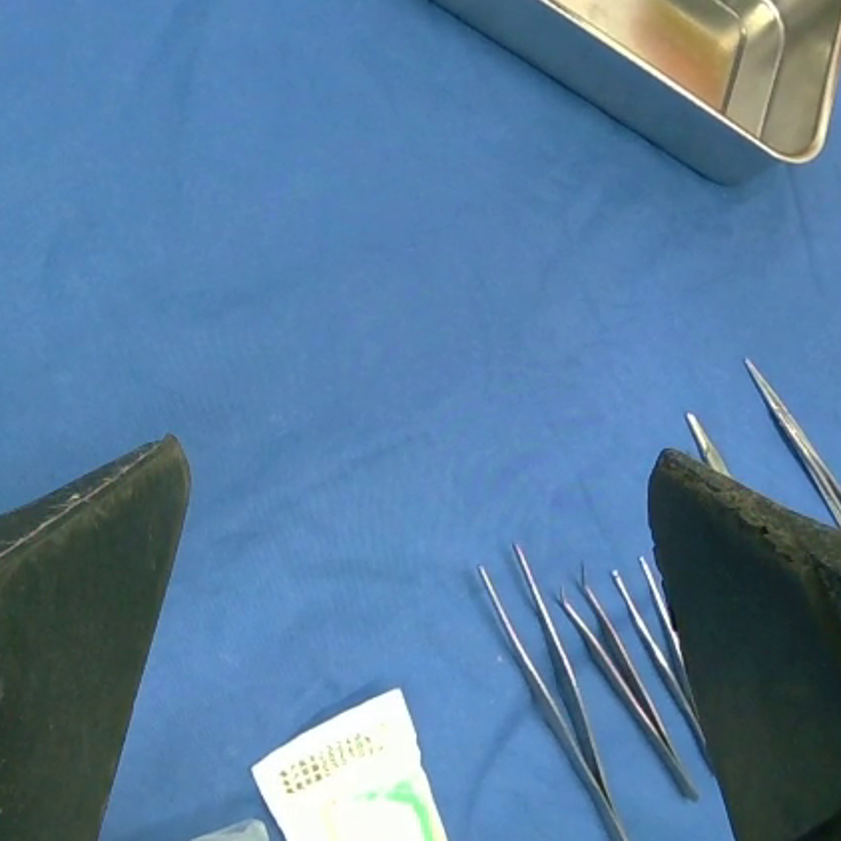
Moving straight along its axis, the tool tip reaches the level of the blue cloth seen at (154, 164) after 181 millimetres.
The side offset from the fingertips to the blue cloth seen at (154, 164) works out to 107 millimetres to the left.
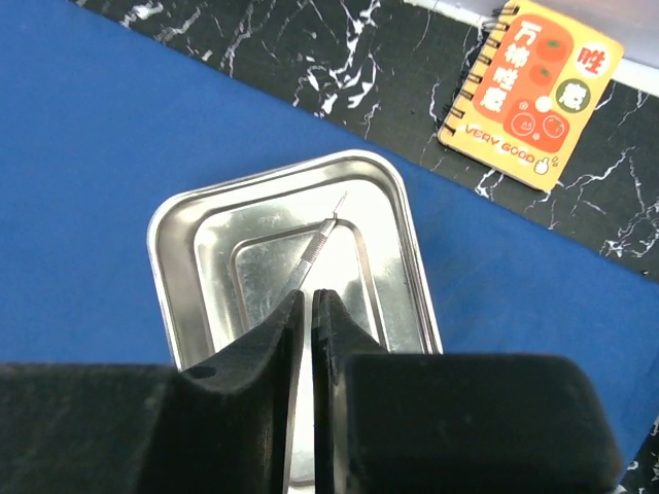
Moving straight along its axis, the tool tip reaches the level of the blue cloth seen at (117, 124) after 182 millimetres.
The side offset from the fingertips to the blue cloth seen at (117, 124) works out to 146 millimetres to the left.
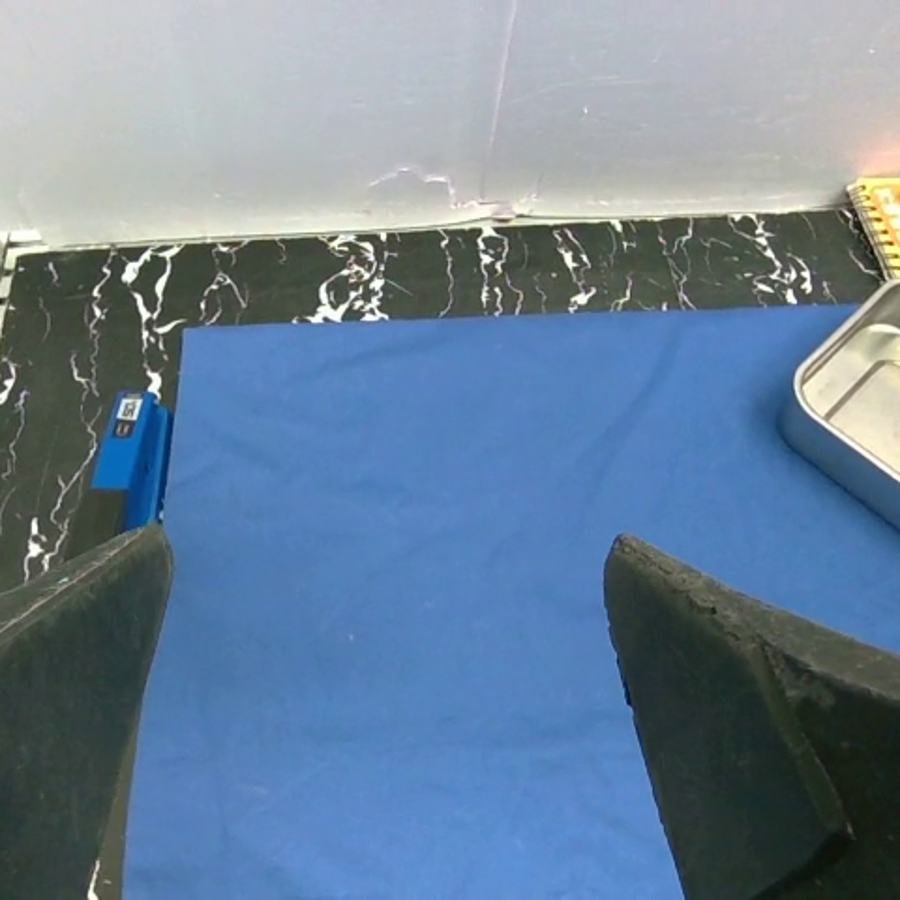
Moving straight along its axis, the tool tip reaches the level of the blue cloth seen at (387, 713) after 73 millimetres.
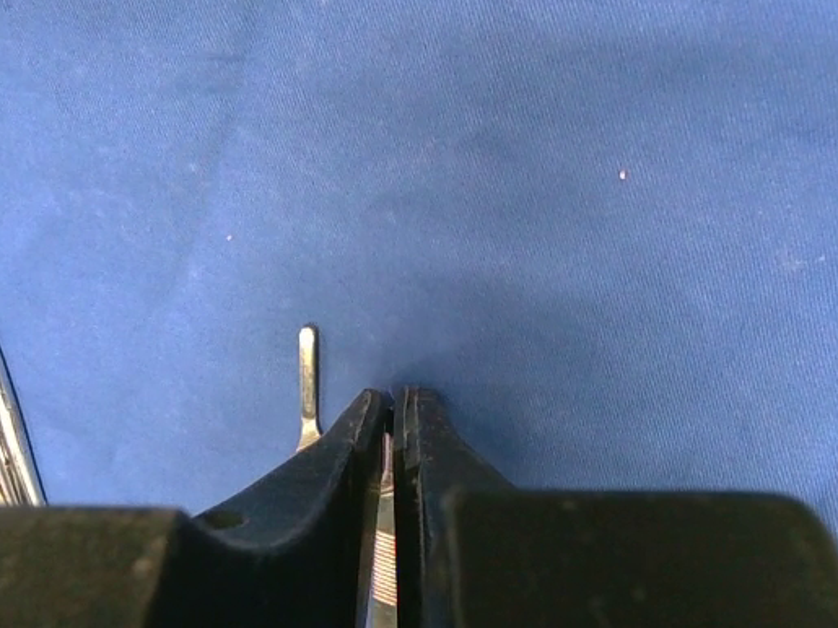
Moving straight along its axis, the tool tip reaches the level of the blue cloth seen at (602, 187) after 15 millimetres.
